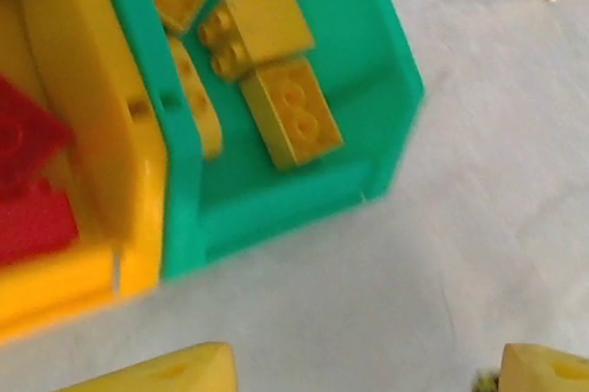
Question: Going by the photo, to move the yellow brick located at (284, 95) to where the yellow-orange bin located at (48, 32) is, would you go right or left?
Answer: left

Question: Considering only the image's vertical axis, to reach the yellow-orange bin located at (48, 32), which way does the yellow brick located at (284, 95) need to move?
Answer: up

